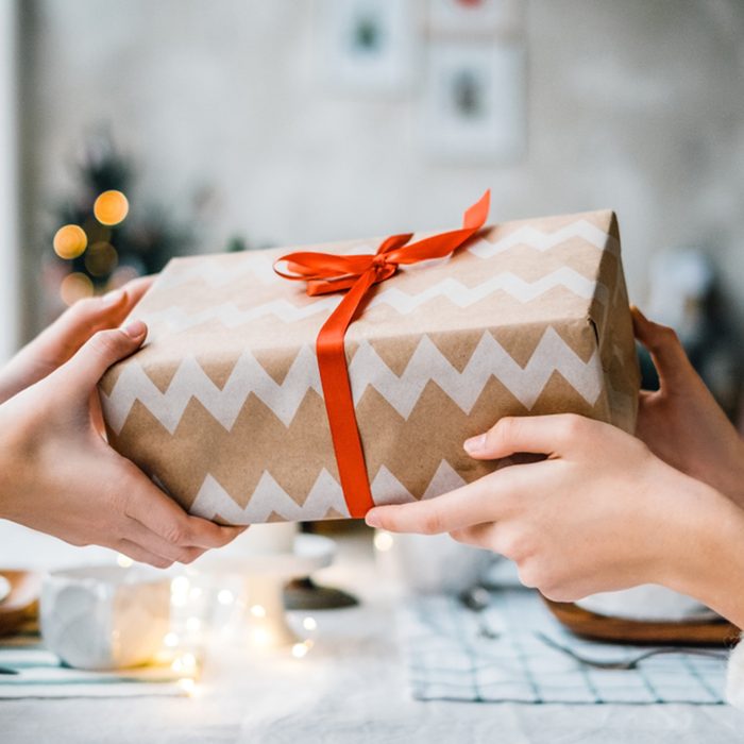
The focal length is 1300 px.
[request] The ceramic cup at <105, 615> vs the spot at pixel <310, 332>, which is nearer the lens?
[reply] the spot at pixel <310, 332>
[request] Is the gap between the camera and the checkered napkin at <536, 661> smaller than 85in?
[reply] yes
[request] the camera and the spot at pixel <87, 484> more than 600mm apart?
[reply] yes
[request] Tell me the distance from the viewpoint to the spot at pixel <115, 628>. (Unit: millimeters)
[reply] 1151mm
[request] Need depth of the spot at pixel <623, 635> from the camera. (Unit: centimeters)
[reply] 122.7cm
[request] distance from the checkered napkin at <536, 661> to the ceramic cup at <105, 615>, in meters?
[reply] 0.392m
